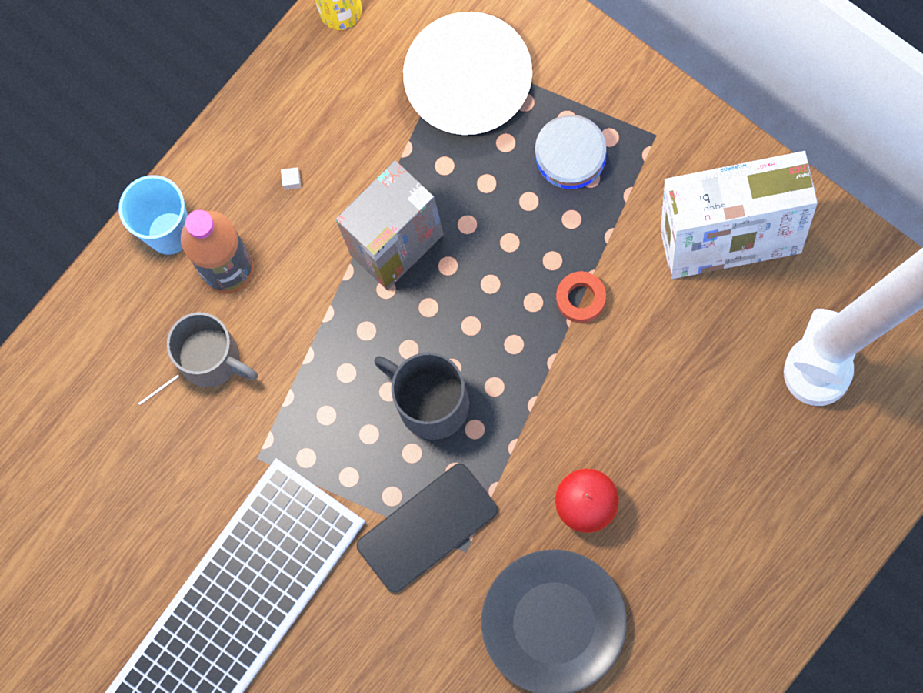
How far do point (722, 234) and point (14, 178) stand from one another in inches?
61.71

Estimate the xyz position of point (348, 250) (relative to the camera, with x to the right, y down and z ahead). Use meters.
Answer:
(-0.135, -0.115, 2.768)

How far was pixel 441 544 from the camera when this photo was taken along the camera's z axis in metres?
2.70

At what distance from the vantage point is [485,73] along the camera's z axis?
282.9 cm

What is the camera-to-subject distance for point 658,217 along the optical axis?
9.121 feet

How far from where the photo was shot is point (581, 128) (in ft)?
9.10

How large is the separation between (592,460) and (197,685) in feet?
1.74

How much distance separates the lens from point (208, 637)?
2687mm

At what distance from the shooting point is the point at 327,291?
109.65 inches

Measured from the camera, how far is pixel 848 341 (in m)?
2.44

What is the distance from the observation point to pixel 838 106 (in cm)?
285.5

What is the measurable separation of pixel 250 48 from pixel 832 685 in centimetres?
138.8

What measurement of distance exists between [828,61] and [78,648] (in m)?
1.12

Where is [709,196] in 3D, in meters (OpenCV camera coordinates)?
(0.274, -0.166, 2.558)
